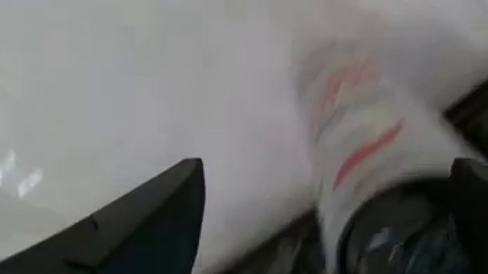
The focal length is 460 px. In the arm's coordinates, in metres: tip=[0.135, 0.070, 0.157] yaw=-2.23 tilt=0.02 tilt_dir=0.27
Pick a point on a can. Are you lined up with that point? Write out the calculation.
Can: pixel (386, 148)
Spot straight below the gripper: (313, 37)
Offset right in the picture: about 0.018 m
Offset up in the picture: about -0.005 m
Picture right, in the arm's axes = (cos(yaw), sin(yaw)) = (cos(-2.23), sin(-2.23)) = (-0.612, -0.790)
Picture up, in the arm's axes = (-sin(yaw), cos(yaw)) = (0.790, -0.612)
Move = offset right * picture right + offset up * picture up = 0.018 * (-0.612, -0.790) + (-0.005) * (0.790, -0.612) = (-0.015, -0.011) m
New position = tip + move = (0.135, 0.070) + (-0.015, -0.011) = (0.120, 0.059) m
Length of the move = sqrt((-0.015)^2 + (-0.011)^2) = 0.019 m
Lined up (within 0.02 m)? 0.019 < 0.02, so yes
